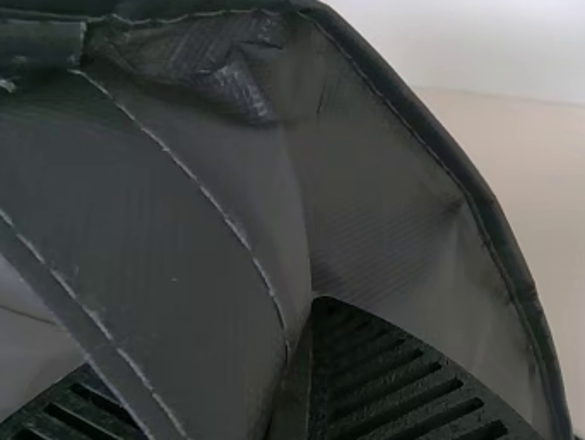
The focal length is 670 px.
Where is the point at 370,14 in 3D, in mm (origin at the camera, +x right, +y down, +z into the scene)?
(55, -143, 480)

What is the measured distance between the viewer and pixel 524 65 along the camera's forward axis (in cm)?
45.0

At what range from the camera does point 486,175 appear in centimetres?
46.1

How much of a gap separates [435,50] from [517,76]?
61 mm

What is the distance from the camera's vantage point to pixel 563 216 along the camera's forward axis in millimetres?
421

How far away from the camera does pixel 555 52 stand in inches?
16.74

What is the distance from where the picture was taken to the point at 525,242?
0.425 m

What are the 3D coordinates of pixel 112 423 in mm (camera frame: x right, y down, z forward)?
(-23, 26, 84)

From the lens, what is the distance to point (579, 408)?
360mm

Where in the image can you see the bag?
(147, 156)

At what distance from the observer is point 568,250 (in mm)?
408

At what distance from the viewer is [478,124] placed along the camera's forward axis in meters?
0.486
